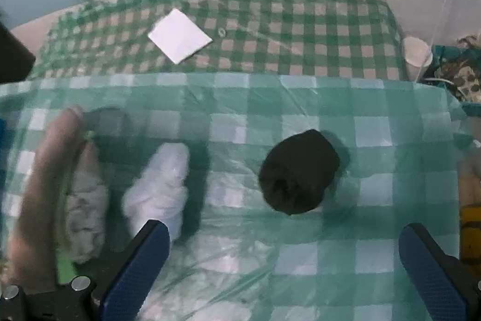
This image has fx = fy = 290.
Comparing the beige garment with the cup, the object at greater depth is the cup.
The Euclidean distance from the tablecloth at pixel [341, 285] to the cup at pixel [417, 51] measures 81 cm.
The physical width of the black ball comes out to 6 cm.
